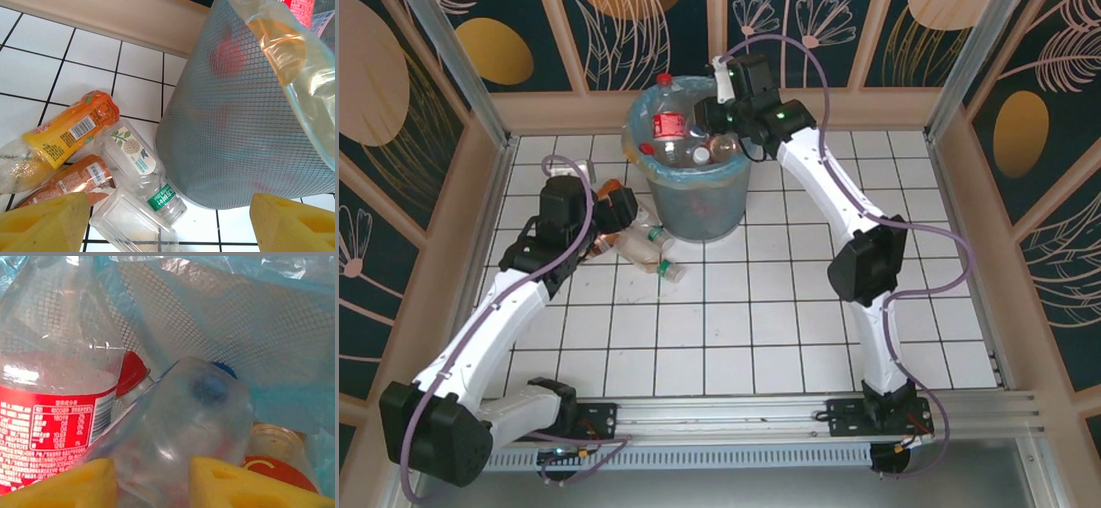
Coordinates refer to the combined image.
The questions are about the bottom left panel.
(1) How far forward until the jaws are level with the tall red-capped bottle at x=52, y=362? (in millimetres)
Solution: 51 millimetres ahead.
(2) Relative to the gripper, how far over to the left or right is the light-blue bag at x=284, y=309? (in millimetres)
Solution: Close to 58 millimetres right.
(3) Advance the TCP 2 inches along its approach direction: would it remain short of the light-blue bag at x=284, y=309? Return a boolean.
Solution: True
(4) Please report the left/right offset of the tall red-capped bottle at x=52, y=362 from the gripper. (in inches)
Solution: It's 1.5 inches left.
